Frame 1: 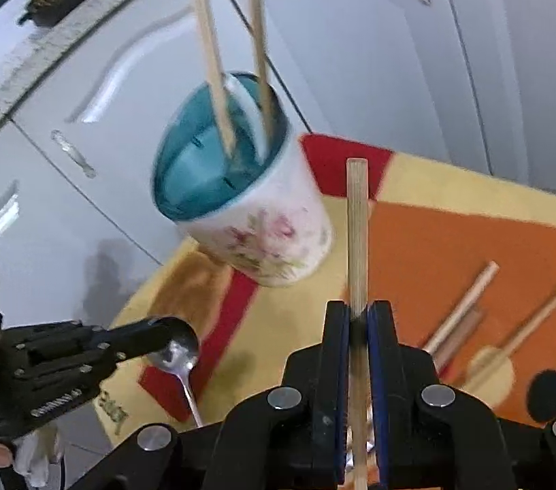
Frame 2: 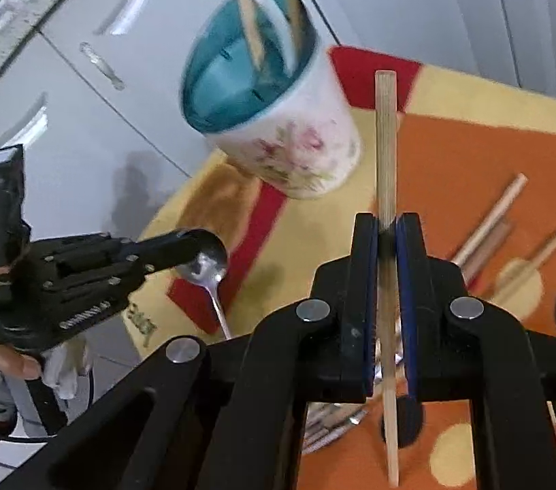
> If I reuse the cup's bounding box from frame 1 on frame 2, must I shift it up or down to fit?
up
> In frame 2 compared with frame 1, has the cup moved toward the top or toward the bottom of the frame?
toward the top
